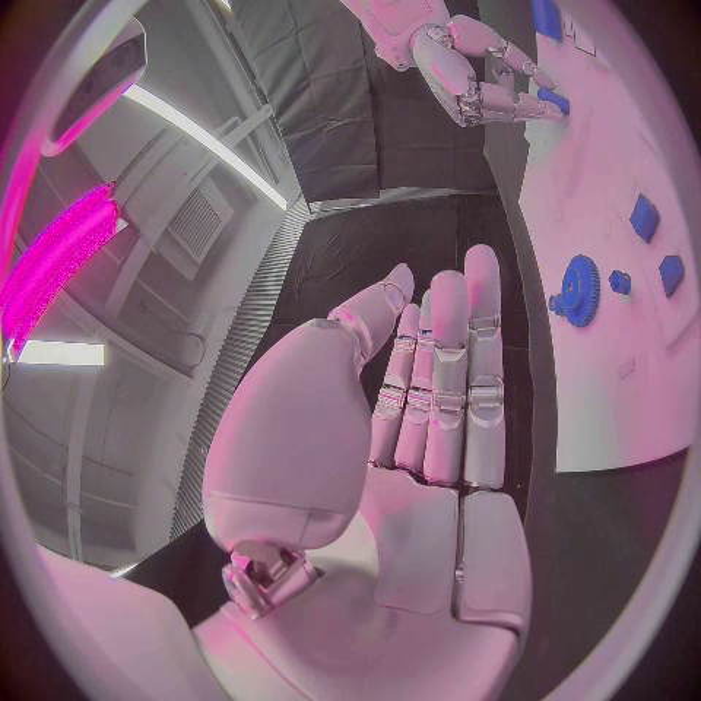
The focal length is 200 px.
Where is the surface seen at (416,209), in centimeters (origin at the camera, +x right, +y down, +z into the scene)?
(36.5, -66.8, 101.7)

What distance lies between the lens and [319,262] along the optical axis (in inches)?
43.94

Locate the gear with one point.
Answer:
(579, 288)

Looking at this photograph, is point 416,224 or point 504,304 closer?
point 504,304

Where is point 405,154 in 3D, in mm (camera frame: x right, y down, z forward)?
(293, -918, 913)

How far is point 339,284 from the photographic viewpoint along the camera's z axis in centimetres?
98.9

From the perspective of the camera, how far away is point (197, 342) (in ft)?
4.196

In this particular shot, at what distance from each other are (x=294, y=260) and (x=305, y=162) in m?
0.541

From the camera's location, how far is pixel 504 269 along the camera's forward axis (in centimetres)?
71.1

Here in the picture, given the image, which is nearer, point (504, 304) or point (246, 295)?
point (504, 304)

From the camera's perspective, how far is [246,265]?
4.786 feet

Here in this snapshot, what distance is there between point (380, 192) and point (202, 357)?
1.599 m

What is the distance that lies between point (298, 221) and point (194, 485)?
1642mm

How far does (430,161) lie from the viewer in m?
0.901

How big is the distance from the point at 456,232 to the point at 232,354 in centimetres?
139.2

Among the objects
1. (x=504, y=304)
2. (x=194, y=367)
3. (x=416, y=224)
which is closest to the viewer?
(x=504, y=304)

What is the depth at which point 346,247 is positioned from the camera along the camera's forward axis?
1082 mm

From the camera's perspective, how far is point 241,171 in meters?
1.110
